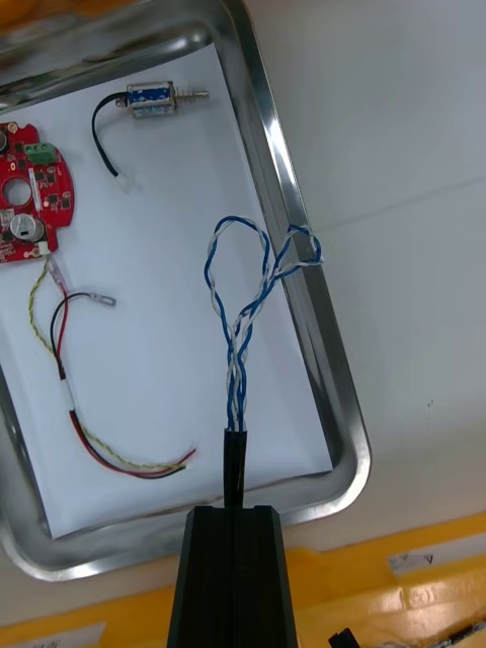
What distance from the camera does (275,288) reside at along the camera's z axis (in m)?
0.276

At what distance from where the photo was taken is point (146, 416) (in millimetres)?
288

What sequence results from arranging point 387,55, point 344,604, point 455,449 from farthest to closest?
point 455,449 → point 387,55 → point 344,604

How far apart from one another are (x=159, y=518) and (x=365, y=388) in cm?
17.8

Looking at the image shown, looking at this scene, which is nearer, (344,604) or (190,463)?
(344,604)

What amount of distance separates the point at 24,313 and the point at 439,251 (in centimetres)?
29.3

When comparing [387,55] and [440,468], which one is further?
[440,468]

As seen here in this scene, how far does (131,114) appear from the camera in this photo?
0.872 feet

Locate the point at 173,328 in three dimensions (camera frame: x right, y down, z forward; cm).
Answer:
(-4.2, 0.3, 28.0)

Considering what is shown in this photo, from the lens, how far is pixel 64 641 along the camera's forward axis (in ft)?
0.890

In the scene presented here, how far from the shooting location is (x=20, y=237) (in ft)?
0.842

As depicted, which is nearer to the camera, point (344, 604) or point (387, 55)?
point (344, 604)

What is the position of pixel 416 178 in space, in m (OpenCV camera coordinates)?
(0.123, -0.098, 0.267)

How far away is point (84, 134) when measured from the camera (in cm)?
26.9

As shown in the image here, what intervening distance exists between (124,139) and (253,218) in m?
0.103

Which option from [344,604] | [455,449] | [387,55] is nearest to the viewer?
[344,604]

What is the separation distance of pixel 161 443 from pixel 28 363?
11.2 centimetres

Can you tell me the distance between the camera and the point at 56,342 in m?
0.284

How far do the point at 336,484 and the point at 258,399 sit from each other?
79mm

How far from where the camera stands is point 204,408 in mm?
286

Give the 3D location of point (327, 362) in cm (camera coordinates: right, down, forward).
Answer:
(6.0, 2.5, 25.7)

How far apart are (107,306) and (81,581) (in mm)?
215

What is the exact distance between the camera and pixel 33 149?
10.25 inches
